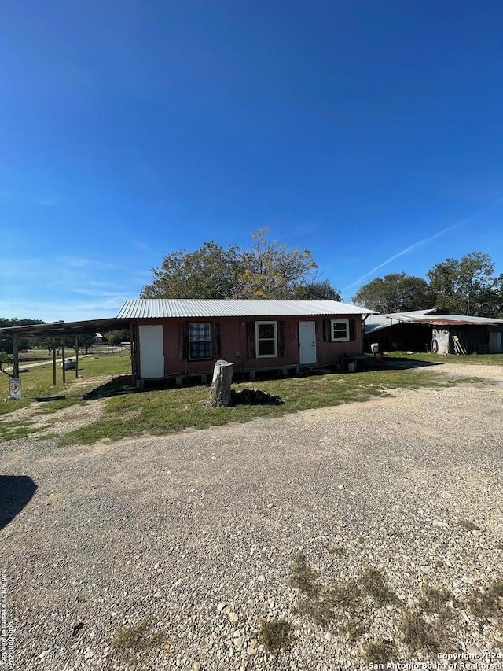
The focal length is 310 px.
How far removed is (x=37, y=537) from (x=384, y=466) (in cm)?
409

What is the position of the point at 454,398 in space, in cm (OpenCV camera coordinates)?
(535, 166, 808)

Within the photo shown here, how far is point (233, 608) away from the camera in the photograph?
211 centimetres

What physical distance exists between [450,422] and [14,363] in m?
12.1

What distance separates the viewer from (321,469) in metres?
4.18

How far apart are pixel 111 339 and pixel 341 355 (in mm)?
42260

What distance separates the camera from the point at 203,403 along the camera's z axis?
808cm

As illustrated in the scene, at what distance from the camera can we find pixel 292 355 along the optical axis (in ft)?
44.2

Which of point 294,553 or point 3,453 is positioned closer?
point 294,553

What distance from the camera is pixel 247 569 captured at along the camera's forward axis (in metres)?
2.45

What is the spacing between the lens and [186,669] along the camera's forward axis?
1.73 metres

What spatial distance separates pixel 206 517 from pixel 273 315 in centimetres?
1004

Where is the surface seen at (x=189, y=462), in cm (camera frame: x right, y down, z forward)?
(-90, 186, 448)

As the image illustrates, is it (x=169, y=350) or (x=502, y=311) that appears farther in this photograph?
(x=502, y=311)

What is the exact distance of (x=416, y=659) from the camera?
1746 millimetres

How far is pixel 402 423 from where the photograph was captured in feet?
20.0

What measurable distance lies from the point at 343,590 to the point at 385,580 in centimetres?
34

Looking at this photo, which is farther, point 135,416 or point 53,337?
point 53,337

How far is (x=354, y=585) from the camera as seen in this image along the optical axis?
226 centimetres

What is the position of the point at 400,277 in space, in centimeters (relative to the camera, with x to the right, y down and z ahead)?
(2123, -829, 4369)

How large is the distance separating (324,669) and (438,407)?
266 inches

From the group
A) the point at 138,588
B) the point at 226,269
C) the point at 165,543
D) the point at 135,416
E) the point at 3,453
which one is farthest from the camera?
the point at 226,269

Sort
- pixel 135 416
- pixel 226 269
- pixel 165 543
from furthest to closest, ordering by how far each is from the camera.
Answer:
pixel 226 269
pixel 135 416
pixel 165 543
